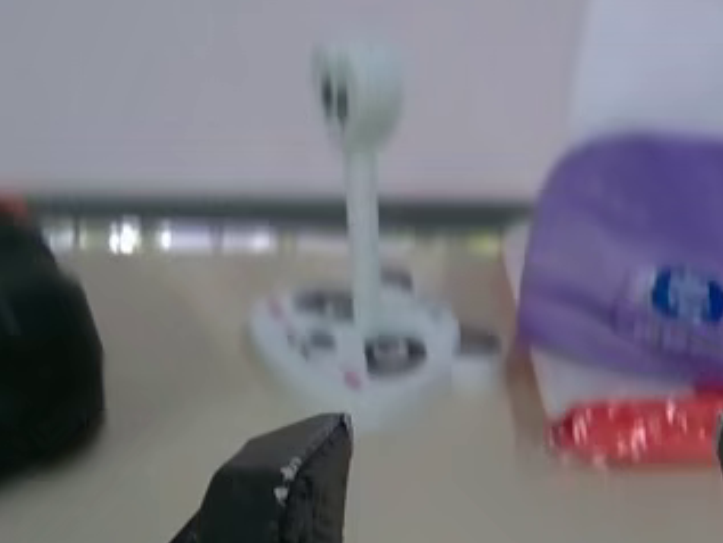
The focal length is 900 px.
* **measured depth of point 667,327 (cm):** 36.2
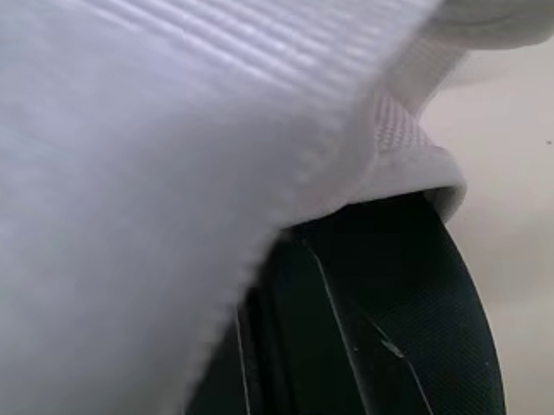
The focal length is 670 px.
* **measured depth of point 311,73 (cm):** 6.3
